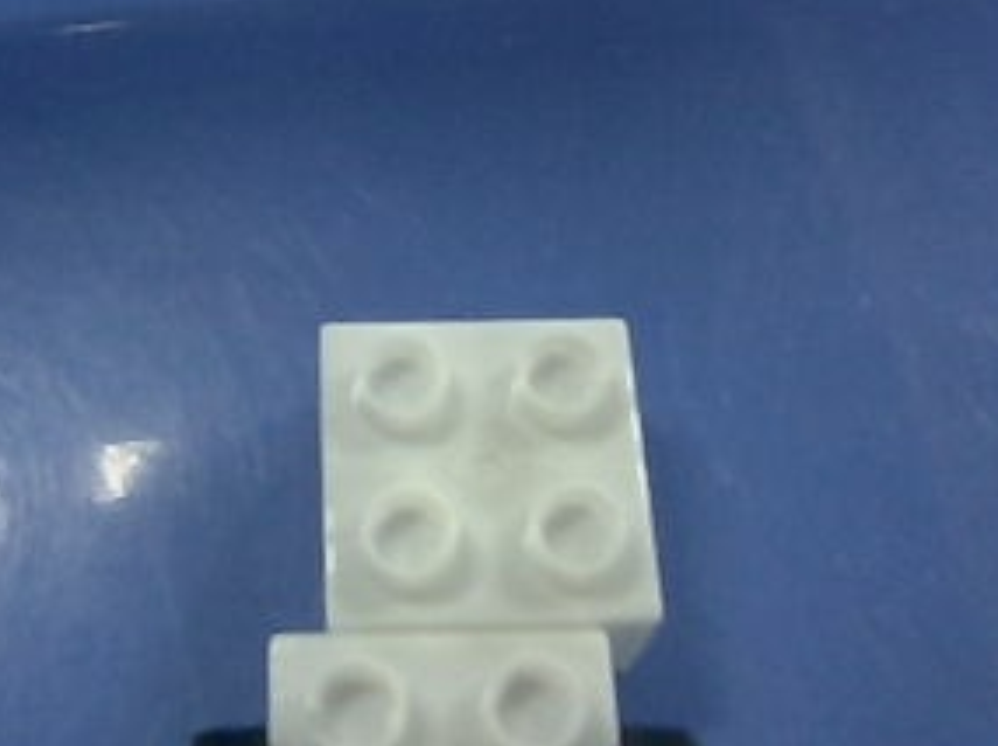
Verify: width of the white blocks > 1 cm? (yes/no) Yes.
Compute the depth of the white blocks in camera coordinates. 15.9 cm.
